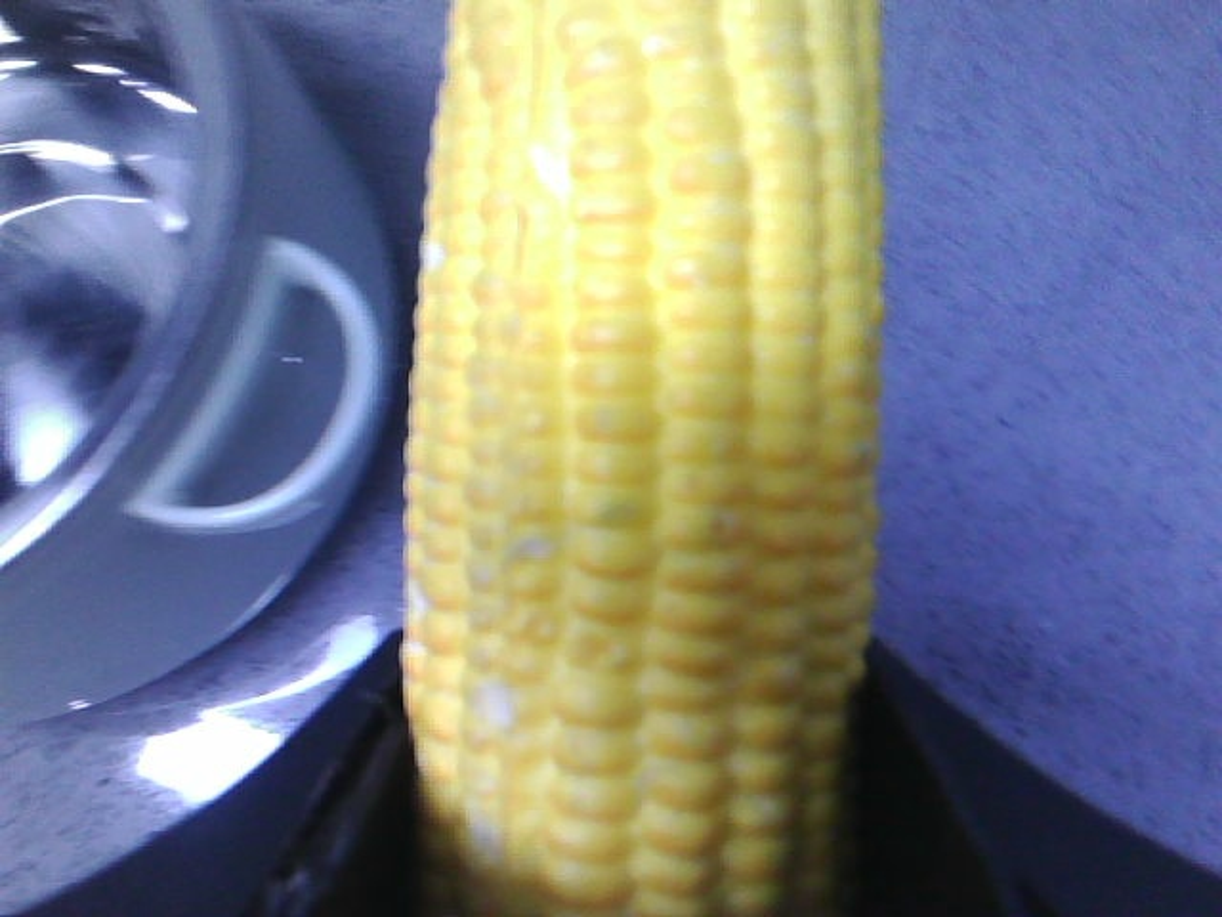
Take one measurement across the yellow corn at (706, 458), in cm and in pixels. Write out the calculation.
Physical size ~ 4.5 cm
Edges: (407, 452), (875, 462)
Size in the image = sqrt((875 - 407)**2 + (462 - 452)**2) = 468 px
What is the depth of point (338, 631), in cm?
32.0
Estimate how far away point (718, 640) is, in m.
0.080
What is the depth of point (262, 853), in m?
0.067
